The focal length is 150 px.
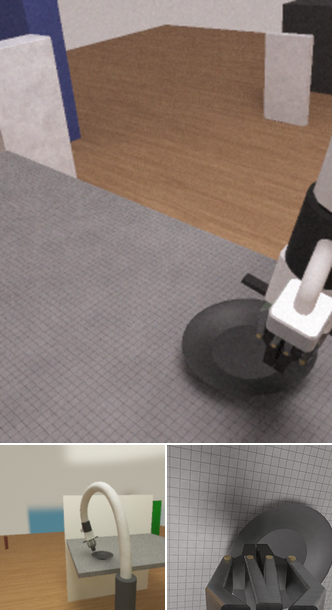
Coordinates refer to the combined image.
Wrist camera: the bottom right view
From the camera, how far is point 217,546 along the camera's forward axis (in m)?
0.17

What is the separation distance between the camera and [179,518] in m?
0.14

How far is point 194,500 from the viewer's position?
0.14 metres

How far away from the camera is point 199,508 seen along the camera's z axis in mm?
147

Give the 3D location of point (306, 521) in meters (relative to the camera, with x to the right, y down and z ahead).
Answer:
(0.066, -0.007, 0.174)

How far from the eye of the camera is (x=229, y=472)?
146mm

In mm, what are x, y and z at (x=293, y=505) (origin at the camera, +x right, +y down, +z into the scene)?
(46, -23, 157)

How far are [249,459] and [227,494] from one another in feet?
0.13

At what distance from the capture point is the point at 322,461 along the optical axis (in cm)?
17.1

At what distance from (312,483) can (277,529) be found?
0.07m

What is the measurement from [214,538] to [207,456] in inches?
3.24

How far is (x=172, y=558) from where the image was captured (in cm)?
15.4

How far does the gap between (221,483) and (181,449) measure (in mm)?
44

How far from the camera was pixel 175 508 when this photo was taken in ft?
0.46
